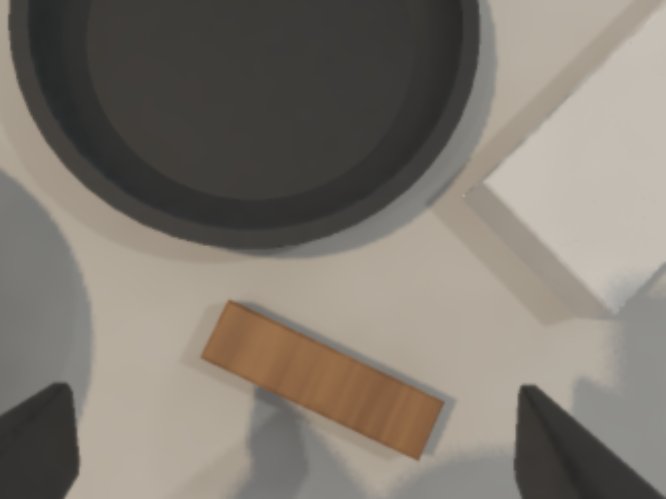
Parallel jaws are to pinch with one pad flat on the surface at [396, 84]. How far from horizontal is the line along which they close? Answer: 89 degrees.
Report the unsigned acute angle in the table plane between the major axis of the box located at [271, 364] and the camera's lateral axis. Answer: 25 degrees.
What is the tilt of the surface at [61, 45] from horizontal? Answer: 43 degrees.
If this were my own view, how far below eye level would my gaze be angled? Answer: 82 degrees.
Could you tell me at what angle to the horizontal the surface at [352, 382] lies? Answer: 0 degrees.
